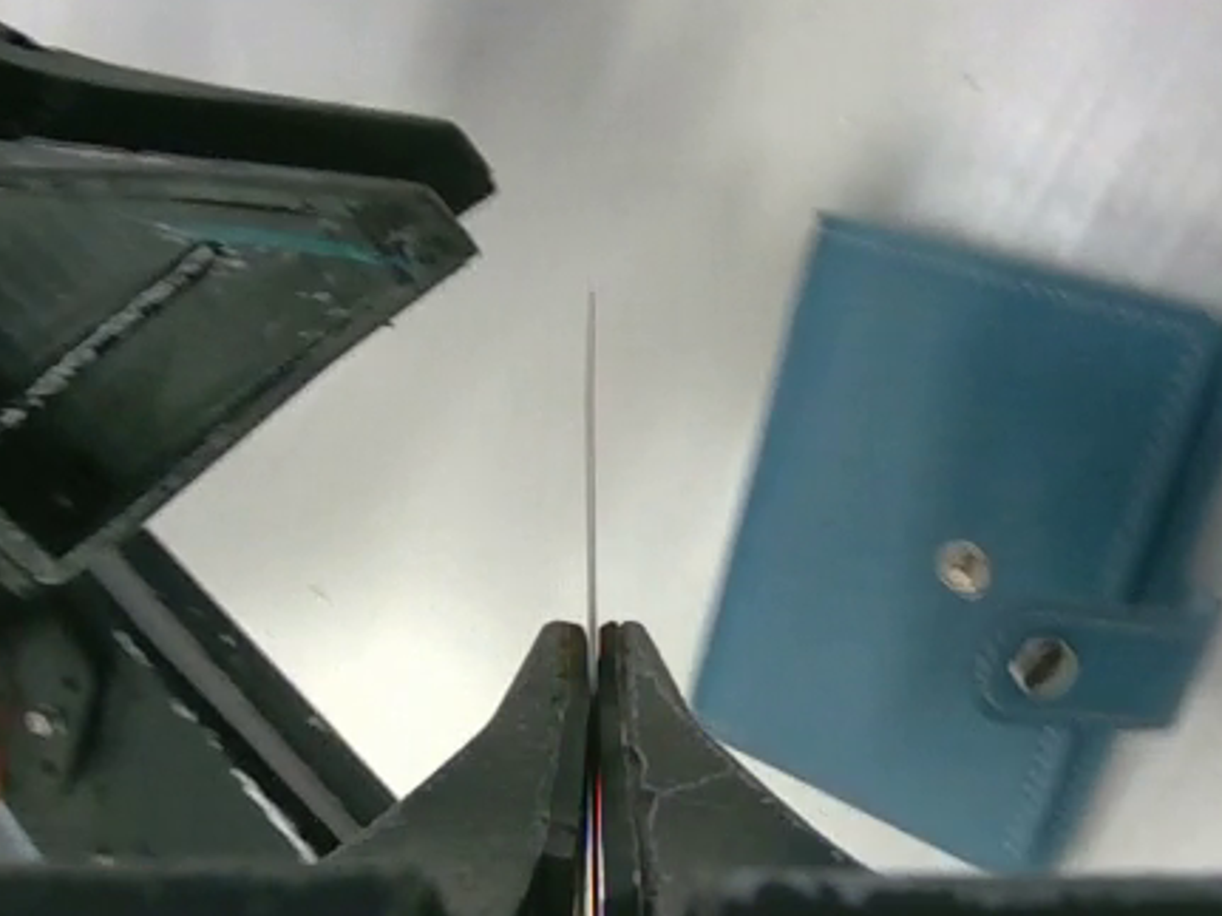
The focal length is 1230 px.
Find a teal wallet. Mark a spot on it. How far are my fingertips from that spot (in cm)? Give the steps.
Where the fingertips would meet: pixel (592, 645), depth ≈ 15.0 cm
Teal wallet: pixel (917, 701), depth ≈ 22.5 cm
Ahead = object depth − fingertip depth = 22.5 − 15.0 = 7.5 cm
Right of the fingertips ≈ 5.9 cm
Down from the fingertips ≈ 1.9 cm
Total distance = √(ahead² + right² + down²) = √(7.5² + 5.9² + 1.9²) = 9.7 cm
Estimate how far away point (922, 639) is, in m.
0.22
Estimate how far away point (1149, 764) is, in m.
0.21
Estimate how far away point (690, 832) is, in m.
0.08
